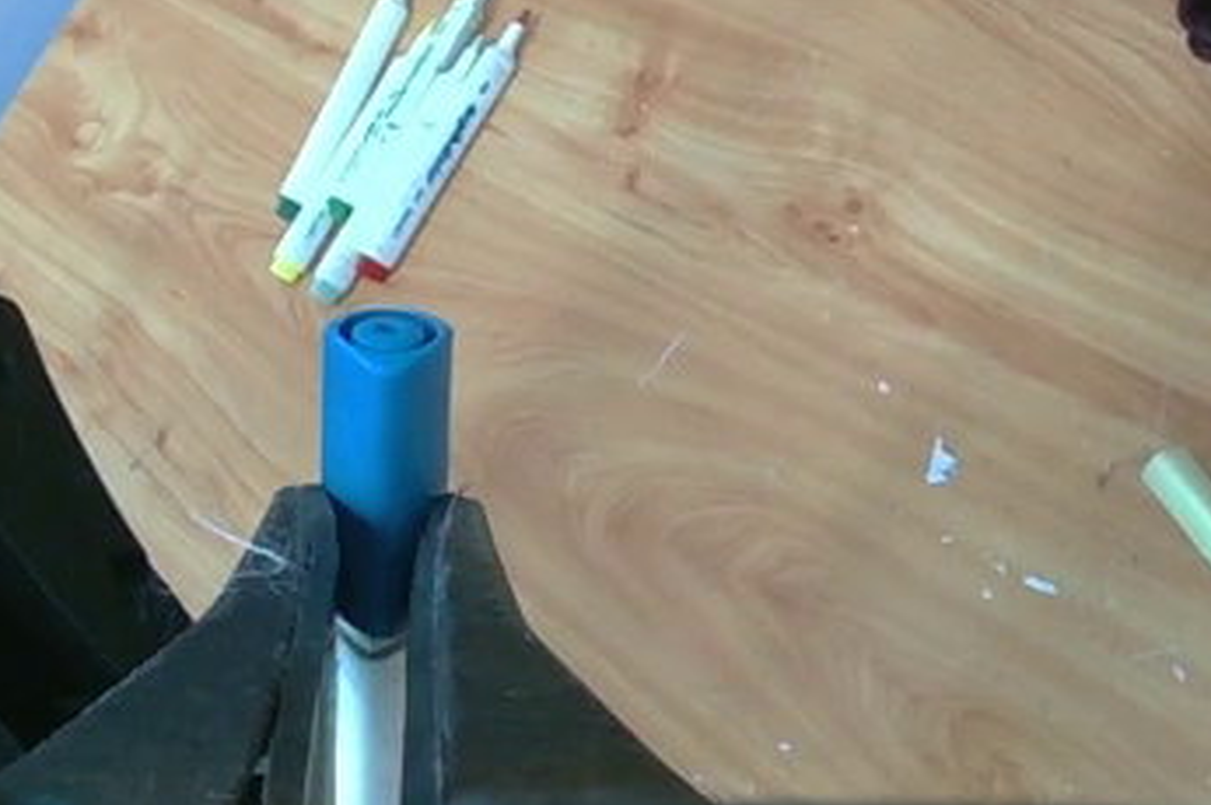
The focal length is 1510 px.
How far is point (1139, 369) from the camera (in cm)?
38.5
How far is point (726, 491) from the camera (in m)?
0.437
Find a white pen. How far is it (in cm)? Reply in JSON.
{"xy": [386, 15], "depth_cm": 57.9}
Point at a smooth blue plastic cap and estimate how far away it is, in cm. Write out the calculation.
Pixel: (386, 348)
Opposite edges: (323, 472), (446, 472)
Size in pixels = 446 − 323 = 123 px
Real size ≈ 1.2 cm
Depth = focal length × real size / size in pixels = 1510 × 1.2 / 123 = 14.7 cm
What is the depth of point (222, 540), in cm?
53.9
